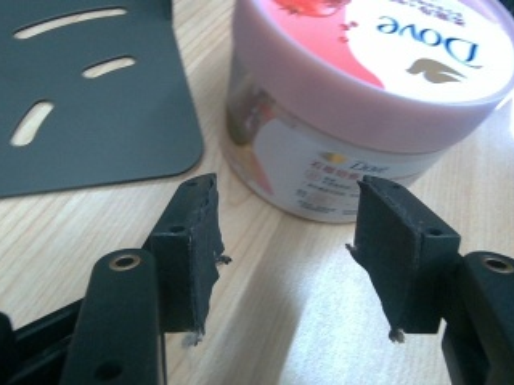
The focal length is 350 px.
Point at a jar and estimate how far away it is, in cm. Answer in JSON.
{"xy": [368, 81], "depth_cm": 9.3}
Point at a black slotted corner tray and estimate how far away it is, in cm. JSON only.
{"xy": [118, 135], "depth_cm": 14.8}
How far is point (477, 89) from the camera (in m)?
0.099
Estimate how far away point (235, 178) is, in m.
0.150
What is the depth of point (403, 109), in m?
0.095
